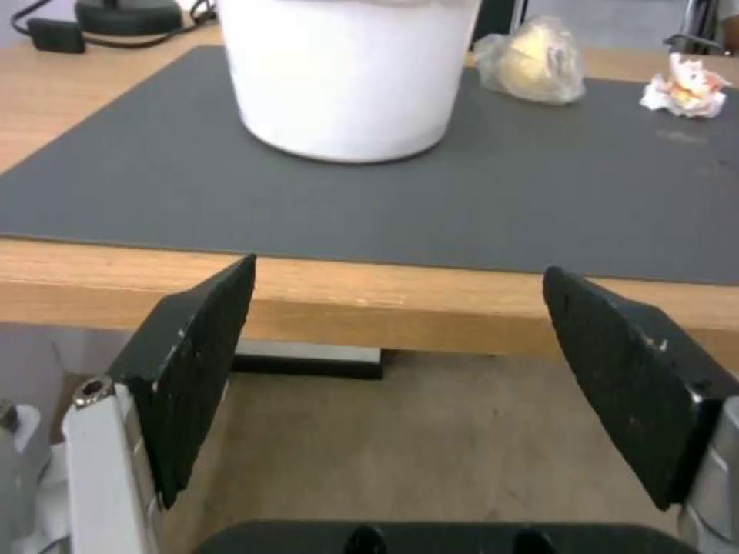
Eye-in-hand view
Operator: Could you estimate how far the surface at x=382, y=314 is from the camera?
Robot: 7.2 in
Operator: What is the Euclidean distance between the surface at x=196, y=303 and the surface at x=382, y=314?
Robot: 4.0 in
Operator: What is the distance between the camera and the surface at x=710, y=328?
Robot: 7.3 in
